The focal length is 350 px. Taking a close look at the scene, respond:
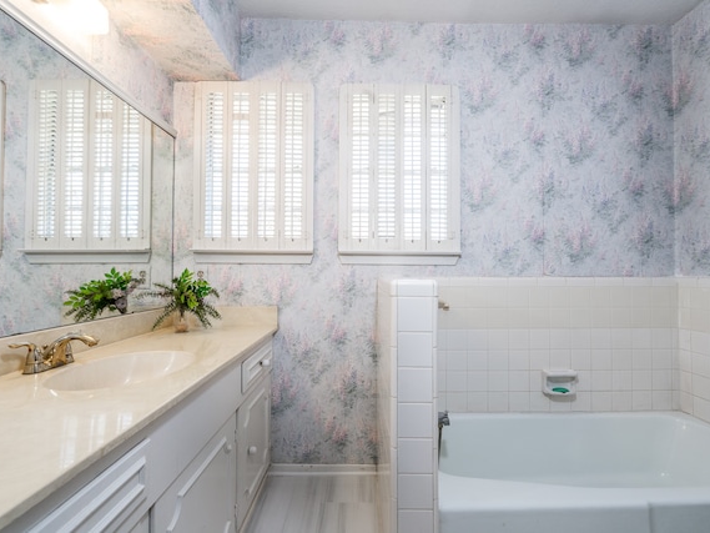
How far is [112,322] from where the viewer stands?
1.57 m

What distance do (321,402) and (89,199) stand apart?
1509mm

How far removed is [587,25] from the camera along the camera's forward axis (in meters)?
2.05

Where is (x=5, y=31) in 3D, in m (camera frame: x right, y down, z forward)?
(-1.08, -0.72, 1.11)

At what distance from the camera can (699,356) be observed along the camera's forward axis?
1.84m

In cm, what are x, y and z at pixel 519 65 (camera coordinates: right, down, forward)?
(98, -119, 205)

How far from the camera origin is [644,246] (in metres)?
2.02

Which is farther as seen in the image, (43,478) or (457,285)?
(457,285)

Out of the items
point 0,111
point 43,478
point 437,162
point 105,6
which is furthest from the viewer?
point 437,162

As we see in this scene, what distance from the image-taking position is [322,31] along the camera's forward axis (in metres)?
2.07

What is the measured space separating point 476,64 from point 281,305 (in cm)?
183

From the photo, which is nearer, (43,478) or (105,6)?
(43,478)

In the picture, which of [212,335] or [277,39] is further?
[277,39]

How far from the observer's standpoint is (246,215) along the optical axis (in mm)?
2039

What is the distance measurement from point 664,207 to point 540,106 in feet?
3.10

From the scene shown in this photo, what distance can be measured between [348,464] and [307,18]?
8.60 feet

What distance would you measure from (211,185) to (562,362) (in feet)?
7.39

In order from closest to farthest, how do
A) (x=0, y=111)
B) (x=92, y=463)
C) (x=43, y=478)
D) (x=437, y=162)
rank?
(x=43, y=478) → (x=92, y=463) → (x=0, y=111) → (x=437, y=162)

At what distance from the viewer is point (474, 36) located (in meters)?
2.05

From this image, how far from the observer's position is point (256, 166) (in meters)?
2.04

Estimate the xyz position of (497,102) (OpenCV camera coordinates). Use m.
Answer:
(0.84, -0.97, 2.05)

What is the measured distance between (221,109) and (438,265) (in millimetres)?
1561

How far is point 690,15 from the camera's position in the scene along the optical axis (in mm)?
1927
